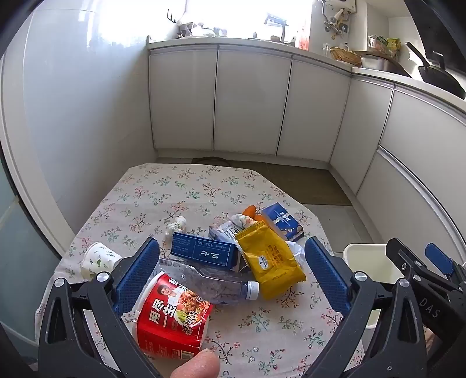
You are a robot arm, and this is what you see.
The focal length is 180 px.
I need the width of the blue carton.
1.6 inches.
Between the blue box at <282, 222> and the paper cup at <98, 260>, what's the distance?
15.1 inches.
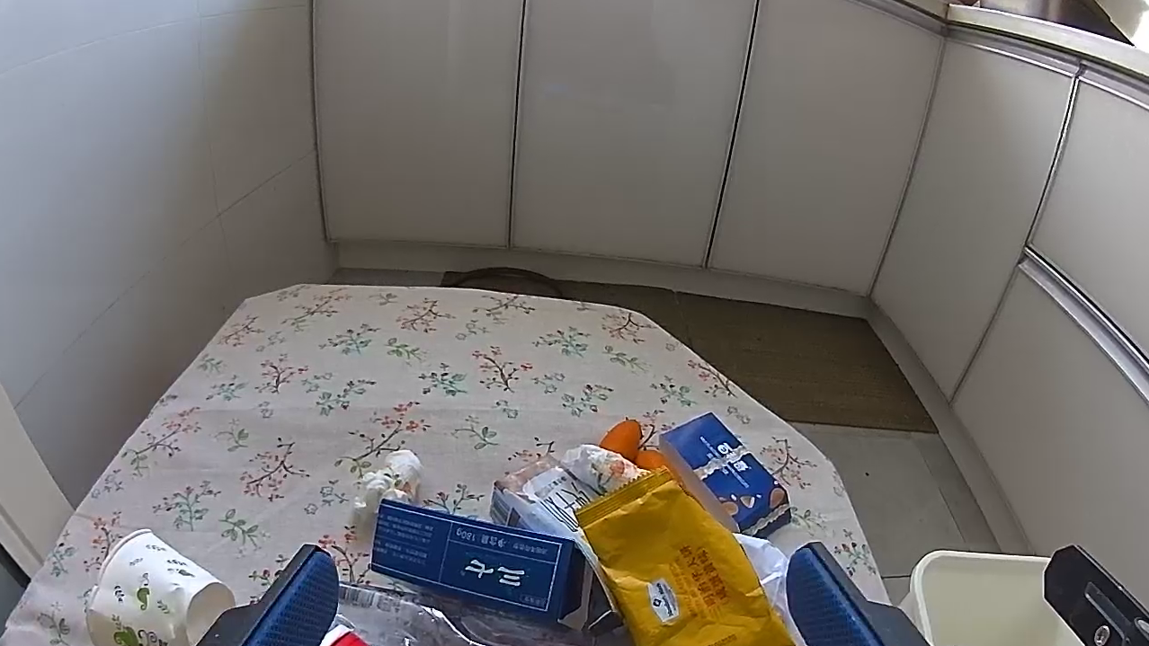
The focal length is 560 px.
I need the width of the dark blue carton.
1.5 inches.
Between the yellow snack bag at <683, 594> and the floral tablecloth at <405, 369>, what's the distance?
11.9 inches.
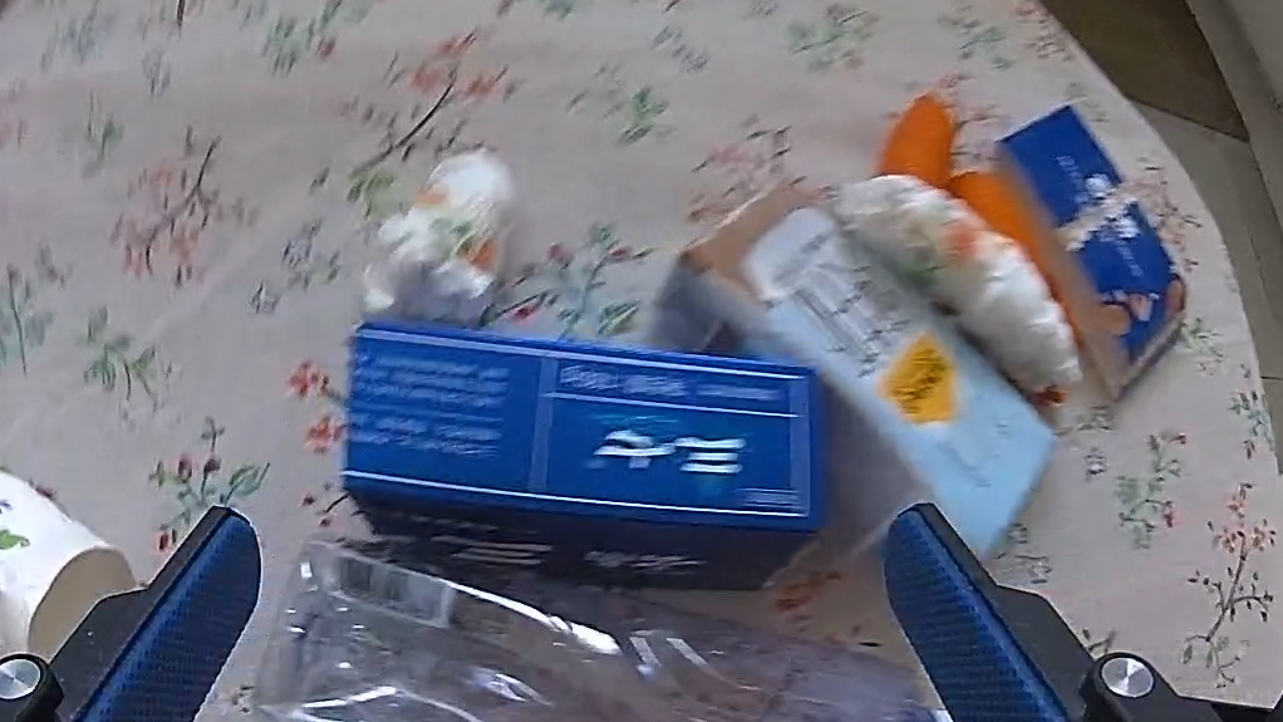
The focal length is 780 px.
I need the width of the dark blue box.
2.0 inches.
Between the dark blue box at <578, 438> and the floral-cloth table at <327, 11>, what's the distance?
7.9 inches.
